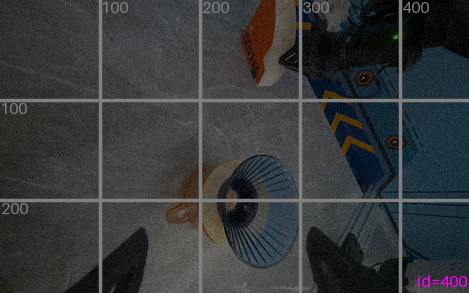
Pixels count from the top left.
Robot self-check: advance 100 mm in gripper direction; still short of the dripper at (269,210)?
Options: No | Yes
No
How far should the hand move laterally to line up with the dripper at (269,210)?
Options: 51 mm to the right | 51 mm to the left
51 mm to the right
